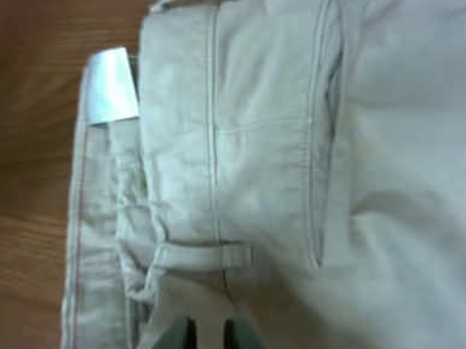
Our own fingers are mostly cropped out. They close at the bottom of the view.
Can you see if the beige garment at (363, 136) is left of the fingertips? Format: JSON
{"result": false}
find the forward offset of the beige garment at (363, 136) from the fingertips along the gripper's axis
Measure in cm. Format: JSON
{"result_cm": 10.8}
